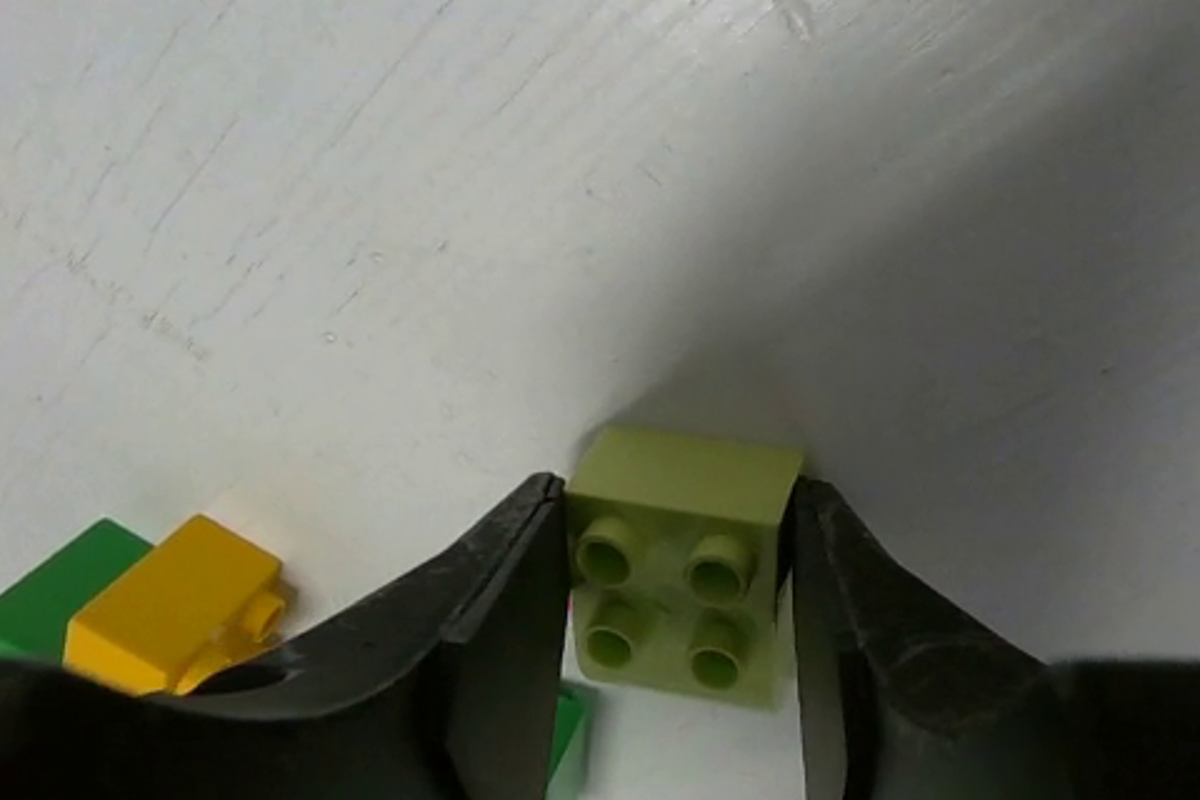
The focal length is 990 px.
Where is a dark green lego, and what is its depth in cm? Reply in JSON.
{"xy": [23, 621], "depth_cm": 17.4}
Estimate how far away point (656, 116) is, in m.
0.128
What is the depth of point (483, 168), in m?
0.138
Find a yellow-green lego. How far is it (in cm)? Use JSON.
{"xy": [673, 518], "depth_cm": 13.4}
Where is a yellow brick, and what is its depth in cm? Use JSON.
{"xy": [196, 608], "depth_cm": 17.4}
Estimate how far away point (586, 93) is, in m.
0.129
